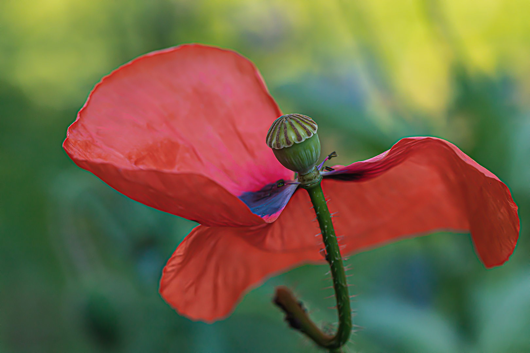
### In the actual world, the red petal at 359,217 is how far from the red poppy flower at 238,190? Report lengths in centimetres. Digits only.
2.5

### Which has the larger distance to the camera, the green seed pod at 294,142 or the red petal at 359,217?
red petal

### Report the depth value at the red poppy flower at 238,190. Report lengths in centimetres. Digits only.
10.0

